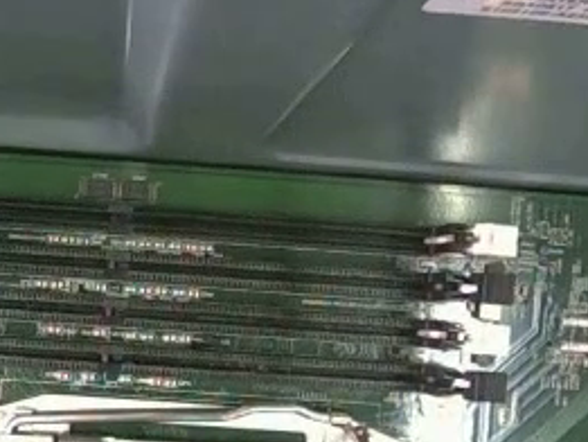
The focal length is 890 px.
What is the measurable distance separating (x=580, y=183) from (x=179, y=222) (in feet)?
0.294

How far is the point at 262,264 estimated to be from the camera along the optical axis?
0.204 m

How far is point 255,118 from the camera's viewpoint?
0.543 ft

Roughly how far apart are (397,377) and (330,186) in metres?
0.046

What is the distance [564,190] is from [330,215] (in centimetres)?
5.5

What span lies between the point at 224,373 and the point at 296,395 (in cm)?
1.7

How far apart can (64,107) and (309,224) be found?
0.206 ft

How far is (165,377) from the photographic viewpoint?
198 mm

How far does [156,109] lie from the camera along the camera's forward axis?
0.535ft

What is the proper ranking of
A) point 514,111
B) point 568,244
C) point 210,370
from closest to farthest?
point 514,111 < point 210,370 < point 568,244

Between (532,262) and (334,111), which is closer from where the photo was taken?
(334,111)

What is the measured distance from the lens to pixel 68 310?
0.195 metres

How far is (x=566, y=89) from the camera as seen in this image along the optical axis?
5.51 inches

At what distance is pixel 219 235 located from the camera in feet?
0.665

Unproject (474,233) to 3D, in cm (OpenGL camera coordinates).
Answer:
(3.7, -0.3, -19.9)

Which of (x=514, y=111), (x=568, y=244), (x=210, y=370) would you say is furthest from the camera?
(x=568, y=244)

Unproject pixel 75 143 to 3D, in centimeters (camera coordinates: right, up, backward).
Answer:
(-4.9, 1.7, -19.7)

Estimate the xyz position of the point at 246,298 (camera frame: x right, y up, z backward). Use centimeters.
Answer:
(-1.1, -1.8, -20.3)

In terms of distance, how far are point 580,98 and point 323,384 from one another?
0.292ft

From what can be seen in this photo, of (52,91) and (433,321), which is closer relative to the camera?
(52,91)

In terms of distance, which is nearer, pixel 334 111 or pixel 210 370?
pixel 334 111

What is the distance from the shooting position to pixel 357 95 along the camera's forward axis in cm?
14.8

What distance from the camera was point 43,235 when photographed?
0.195 metres
